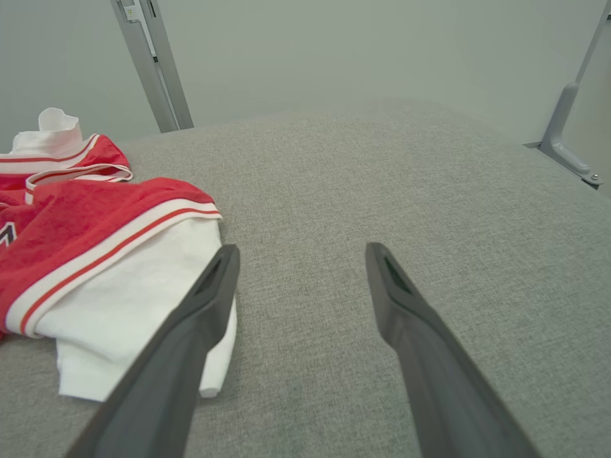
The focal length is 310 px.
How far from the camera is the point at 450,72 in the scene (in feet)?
2.42

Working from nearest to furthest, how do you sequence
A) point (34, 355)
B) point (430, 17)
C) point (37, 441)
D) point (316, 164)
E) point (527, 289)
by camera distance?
point (37, 441), point (34, 355), point (527, 289), point (316, 164), point (430, 17)

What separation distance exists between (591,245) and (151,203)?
297mm

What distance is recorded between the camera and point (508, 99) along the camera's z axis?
818mm

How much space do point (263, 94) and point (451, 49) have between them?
1.416ft

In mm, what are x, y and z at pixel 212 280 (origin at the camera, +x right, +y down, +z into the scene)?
(-27, 15, 89)

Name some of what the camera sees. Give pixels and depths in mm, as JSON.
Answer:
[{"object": "white sleeve", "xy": [137, 299], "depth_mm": 171}, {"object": "jersey", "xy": [95, 229], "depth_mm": 180}]

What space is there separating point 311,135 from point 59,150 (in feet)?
0.85

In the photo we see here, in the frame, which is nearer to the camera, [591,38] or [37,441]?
[37,441]

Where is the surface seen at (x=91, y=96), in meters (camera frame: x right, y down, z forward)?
(-0.435, -0.270, 0.602)

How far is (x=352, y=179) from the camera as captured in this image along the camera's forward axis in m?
0.28

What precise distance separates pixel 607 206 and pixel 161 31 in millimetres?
699

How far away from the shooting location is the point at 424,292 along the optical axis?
0.623 feet

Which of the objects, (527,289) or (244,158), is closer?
(527,289)

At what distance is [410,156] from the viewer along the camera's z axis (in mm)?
308

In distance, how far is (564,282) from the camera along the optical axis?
19.6 cm

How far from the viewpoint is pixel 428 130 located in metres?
0.36

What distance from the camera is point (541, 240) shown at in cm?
22.2
